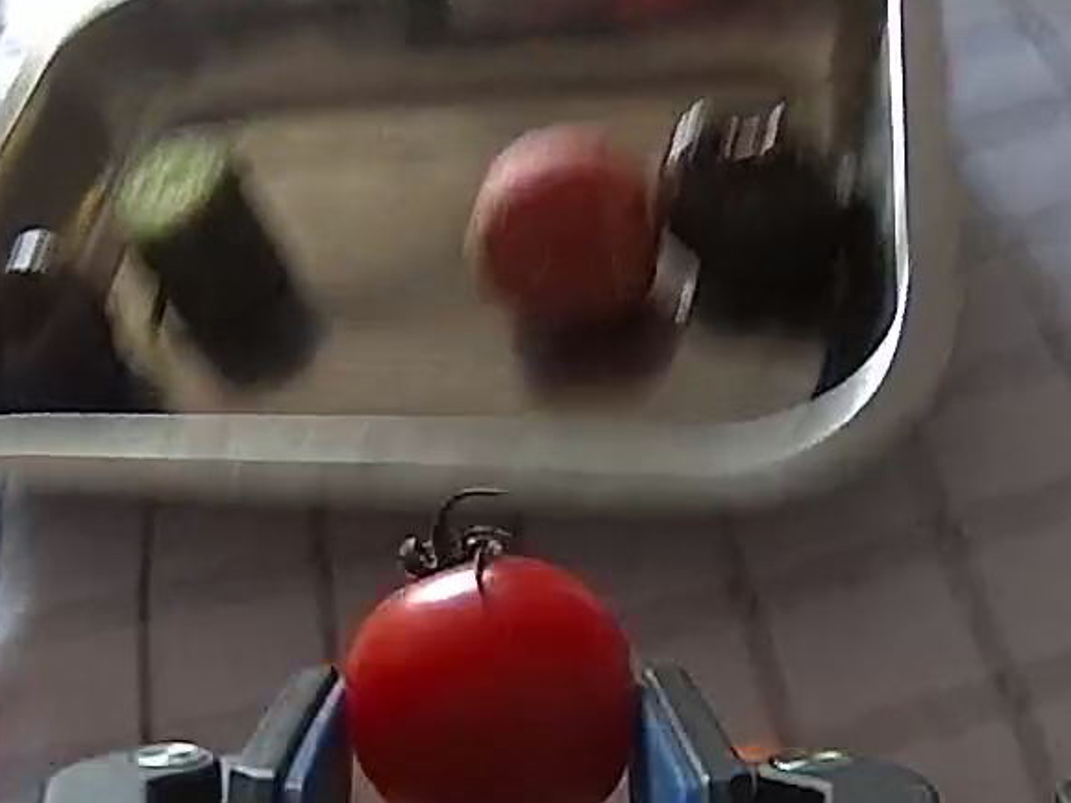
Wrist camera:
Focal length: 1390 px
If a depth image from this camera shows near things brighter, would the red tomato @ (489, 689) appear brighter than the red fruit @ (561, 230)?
yes

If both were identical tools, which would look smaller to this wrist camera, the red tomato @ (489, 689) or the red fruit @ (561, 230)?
the red fruit

